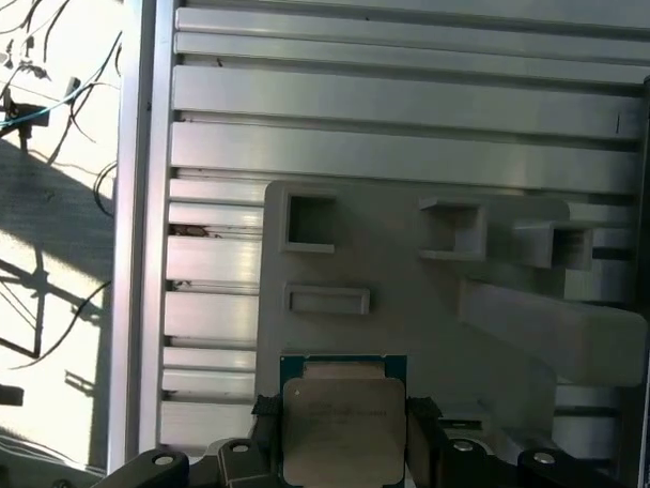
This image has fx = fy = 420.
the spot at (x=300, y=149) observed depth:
11.7 inches
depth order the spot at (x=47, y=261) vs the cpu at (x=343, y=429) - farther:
the spot at (x=47, y=261)
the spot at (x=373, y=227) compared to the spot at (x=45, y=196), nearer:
the spot at (x=373, y=227)
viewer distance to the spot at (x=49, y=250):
42.9 inches
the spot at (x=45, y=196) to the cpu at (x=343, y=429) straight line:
47.8 inches
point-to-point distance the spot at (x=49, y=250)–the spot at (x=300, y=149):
41.9 inches
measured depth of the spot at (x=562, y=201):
11.9 inches
